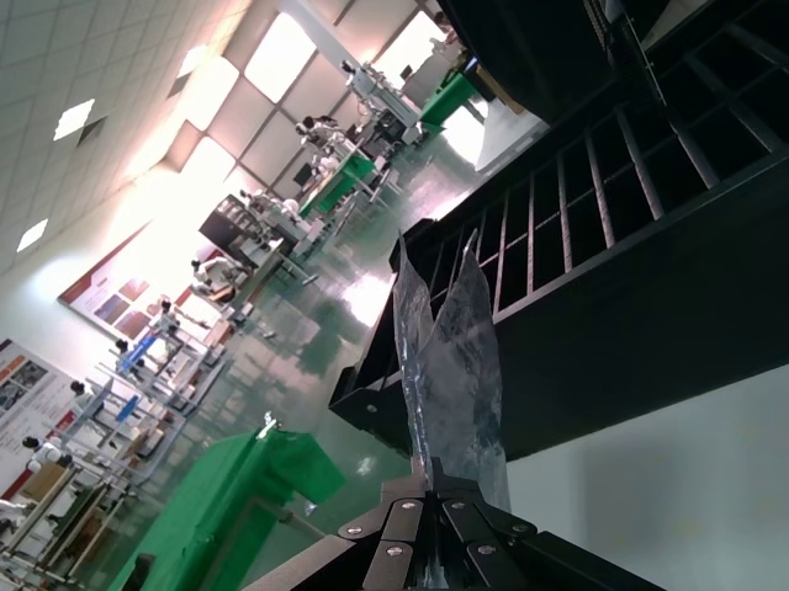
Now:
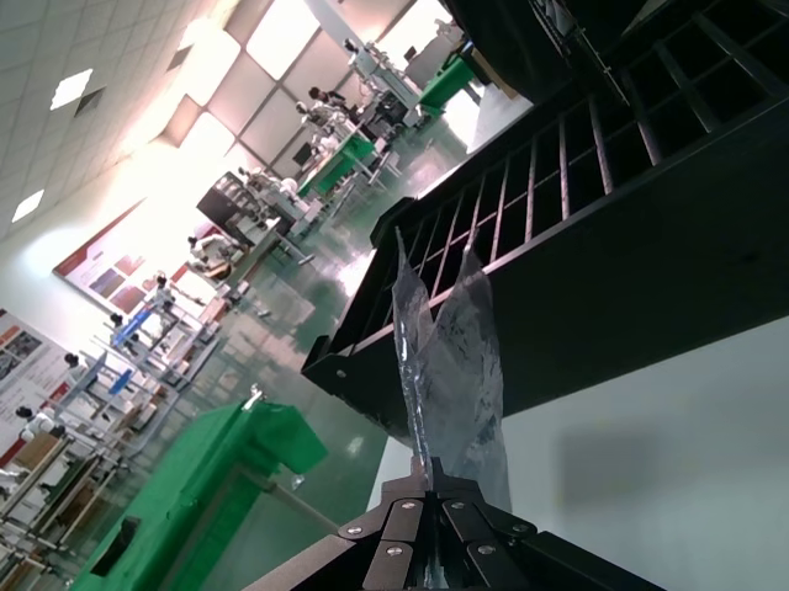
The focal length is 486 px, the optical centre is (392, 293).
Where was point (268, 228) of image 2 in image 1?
[271, 249]
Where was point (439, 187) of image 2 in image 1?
[458, 208]
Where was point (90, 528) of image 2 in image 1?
[99, 559]
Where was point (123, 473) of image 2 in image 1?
[131, 501]
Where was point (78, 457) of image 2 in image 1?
[85, 486]
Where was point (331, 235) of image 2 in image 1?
[333, 254]
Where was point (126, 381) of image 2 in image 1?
[132, 407]
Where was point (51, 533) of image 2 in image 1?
[59, 566]
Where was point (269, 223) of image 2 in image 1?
[272, 244]
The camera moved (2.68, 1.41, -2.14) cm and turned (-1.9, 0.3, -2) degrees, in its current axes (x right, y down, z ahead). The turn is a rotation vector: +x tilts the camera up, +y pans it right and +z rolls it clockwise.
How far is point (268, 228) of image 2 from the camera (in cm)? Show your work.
Same point in image 1: (271, 249)
Lens distortion: small
Without the rotation = (271, 249) rotated by (1.9, -0.3, 2) degrees = (270, 228)
Shift in x = 270 - 268 = 2 px, too small to triangulate
Depth by eye ~ 595.4 cm
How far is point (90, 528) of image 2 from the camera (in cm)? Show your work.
Same point in image 1: (99, 559)
Lens distortion: small
Without the rotation = (99, 559) rotated by (1.9, -0.3, 2) degrees = (92, 529)
Shift in x = 92 - 90 = 2 px, too small to triangulate
Depth by eye ~ 539.6 cm
